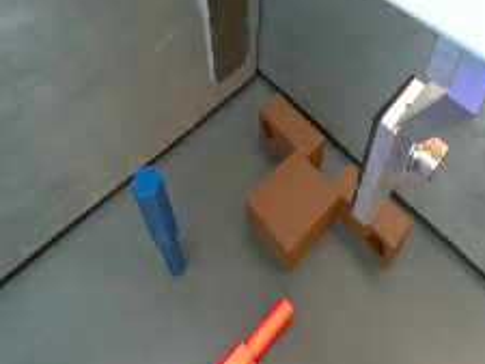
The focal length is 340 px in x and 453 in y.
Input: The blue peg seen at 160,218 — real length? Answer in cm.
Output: 10 cm end to end.
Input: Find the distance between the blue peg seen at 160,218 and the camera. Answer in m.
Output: Close to 0.25 m.
